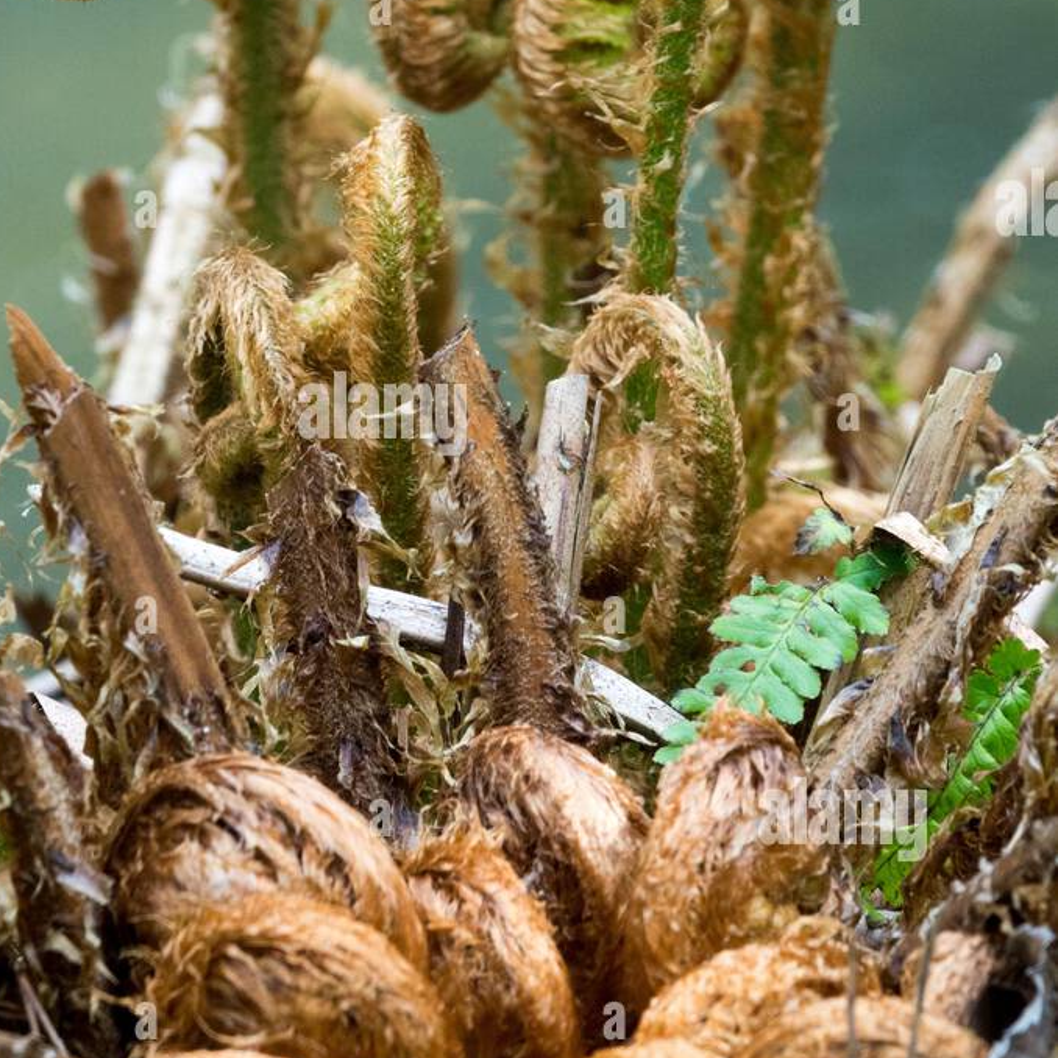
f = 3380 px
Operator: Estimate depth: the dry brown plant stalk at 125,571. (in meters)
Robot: 0.307
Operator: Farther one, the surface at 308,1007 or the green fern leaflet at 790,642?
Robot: green fern leaflet at 790,642
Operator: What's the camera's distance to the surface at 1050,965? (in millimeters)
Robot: 271
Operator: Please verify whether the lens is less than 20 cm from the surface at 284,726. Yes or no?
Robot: no
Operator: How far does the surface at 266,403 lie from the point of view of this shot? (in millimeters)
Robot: 336
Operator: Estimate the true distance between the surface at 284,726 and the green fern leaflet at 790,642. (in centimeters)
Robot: 4.9
